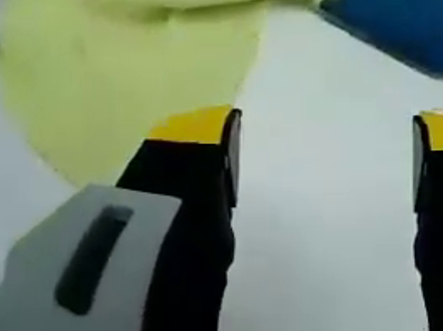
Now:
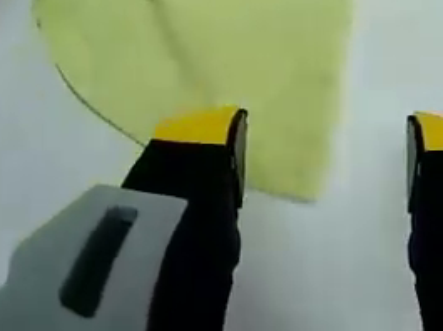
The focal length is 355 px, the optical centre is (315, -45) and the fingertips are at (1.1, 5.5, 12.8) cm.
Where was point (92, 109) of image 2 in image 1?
[39, 153]
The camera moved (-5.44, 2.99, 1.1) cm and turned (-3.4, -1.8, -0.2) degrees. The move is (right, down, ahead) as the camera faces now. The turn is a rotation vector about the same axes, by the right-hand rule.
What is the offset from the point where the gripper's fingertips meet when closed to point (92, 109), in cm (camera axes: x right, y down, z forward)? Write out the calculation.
In image 1: (39, 153)
Lens distortion: too large to triangulate
Depth by eye ≈ 14.1 cm
Right of the camera ≈ -11.2 cm
Down from the camera ≈ 7.8 cm
From the fingertips = (right, down, depth) - fingertips = (-11.2, 7.8, 14.1) - (1.1, 5.5, 12.8) = (-12.3, 2.3, 1.3) cm
Between the fingers? no
